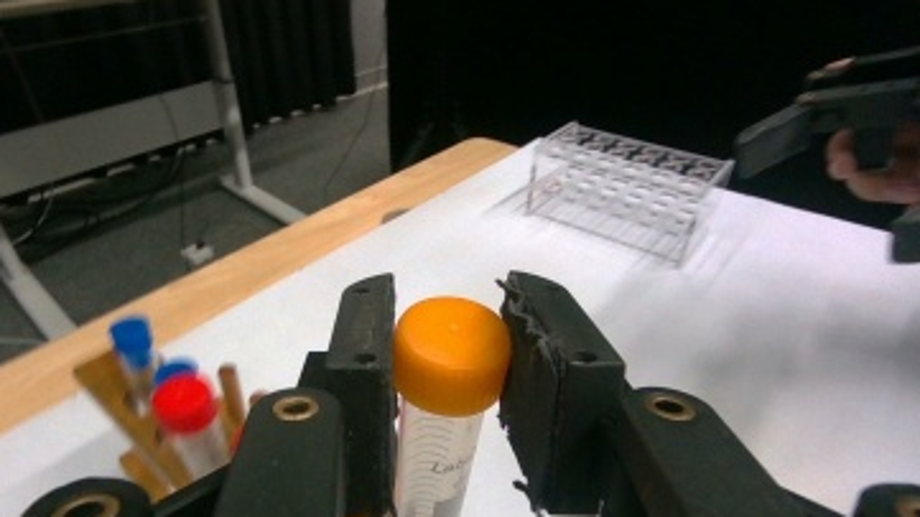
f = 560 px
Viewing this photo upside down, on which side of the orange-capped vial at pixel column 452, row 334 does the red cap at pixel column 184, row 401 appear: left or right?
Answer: right
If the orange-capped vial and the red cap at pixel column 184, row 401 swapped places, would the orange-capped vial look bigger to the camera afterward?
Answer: no
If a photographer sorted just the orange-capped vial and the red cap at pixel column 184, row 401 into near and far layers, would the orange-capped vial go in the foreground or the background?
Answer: the foreground
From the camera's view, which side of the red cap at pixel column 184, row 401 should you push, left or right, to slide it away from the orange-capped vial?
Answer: right
